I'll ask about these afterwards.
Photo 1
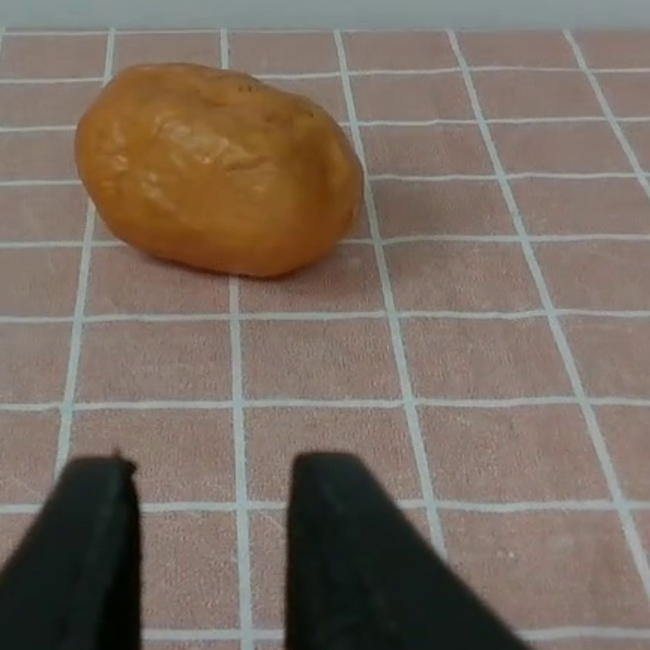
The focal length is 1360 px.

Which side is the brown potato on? left
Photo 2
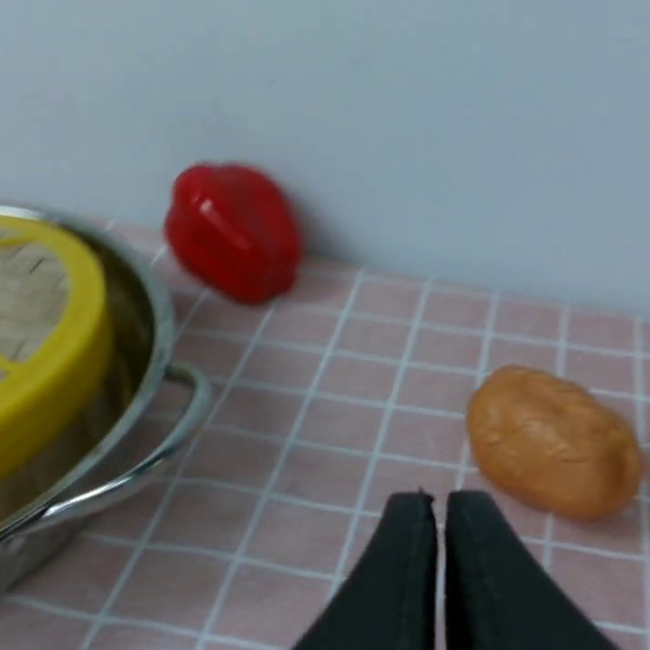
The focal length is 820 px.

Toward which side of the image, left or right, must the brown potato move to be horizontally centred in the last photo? left
